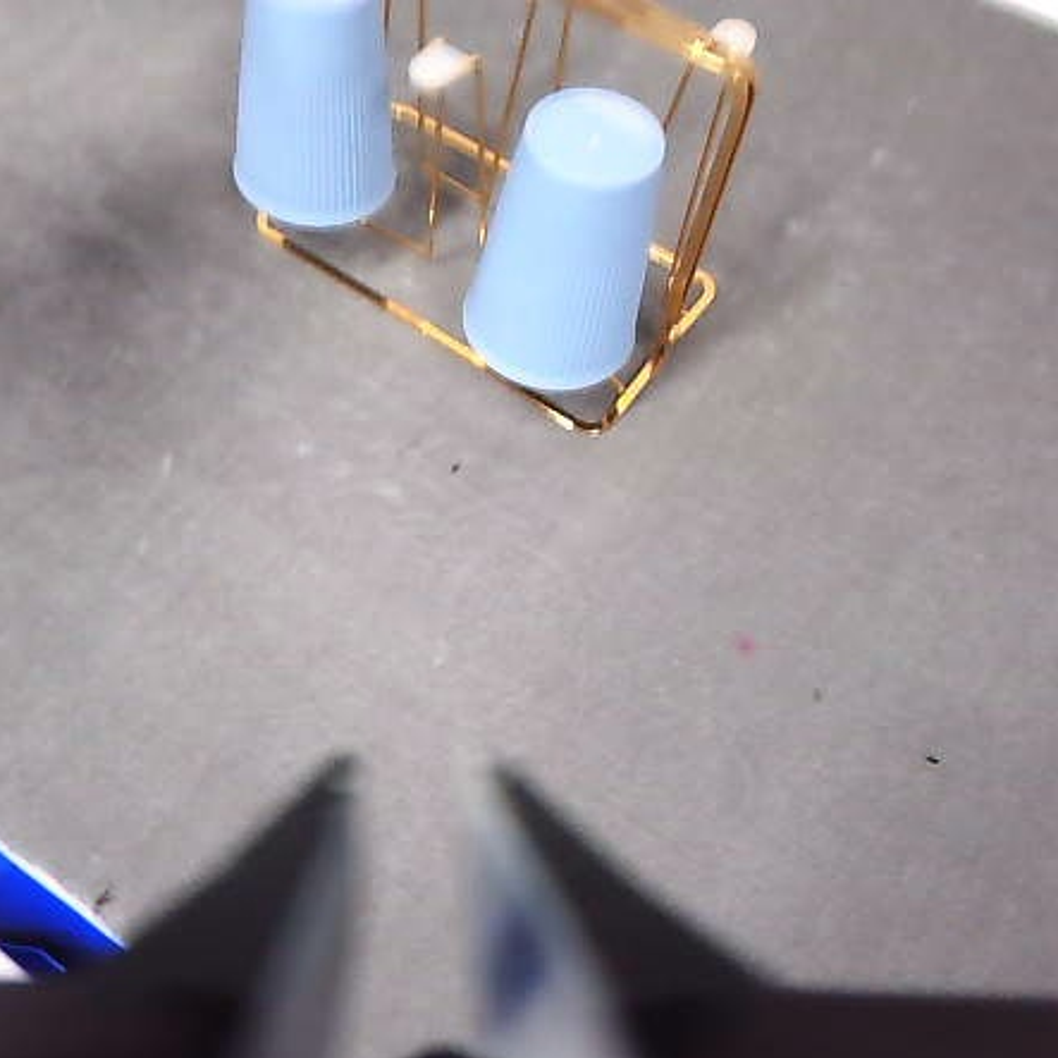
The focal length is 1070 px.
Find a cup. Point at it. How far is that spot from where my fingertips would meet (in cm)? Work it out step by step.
Where the fingertips would meet: at (428, 777), depth ≈ 13.4 cm
Cup: at (550, 304), depth ≈ 44.8 cm
Forward = object depth - fingertip depth = 44.8 - 13.4 = 31.4 cm
Right of the fingertips ≈ 5.0 cm
Down from the fingertips ≈ -13.6 cm
Total distance = √(forward² + right² + down²) = √(31.4² + 5.0² + (-13.6)²) = 34.6 cm
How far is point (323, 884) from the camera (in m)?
0.094
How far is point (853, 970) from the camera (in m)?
0.420
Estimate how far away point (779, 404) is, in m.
0.543
